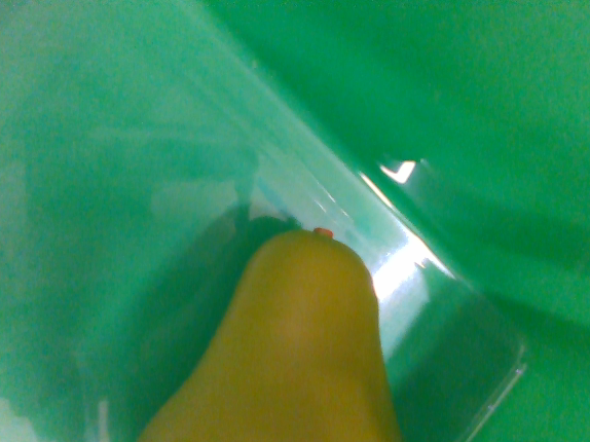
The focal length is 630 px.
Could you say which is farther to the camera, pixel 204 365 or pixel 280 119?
pixel 280 119

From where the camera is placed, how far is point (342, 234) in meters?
0.17

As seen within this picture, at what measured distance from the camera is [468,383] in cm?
18.0

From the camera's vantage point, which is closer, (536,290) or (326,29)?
(326,29)

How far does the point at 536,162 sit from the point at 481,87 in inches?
0.74

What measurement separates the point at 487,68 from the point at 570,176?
26mm

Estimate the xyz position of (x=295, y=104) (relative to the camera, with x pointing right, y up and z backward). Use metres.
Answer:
(0.000, 0.029, -0.159)

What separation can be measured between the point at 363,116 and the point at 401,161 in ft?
0.05

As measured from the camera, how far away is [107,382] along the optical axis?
0.15 m

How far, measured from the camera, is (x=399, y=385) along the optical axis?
175 millimetres

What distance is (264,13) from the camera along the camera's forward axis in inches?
5.37

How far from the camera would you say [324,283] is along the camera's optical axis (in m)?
0.14

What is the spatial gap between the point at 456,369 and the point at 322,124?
3.15 inches

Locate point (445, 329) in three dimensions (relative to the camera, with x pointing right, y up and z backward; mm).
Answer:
(43, -31, -177)

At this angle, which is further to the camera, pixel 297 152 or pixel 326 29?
pixel 297 152

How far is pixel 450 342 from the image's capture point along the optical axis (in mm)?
178

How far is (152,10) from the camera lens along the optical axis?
14.7 centimetres

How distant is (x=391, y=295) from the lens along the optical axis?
0.17m

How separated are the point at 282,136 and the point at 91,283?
0.06m

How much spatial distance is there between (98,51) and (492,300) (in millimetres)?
122

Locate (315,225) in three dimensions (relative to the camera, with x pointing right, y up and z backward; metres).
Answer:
(0.005, -0.001, -0.163)
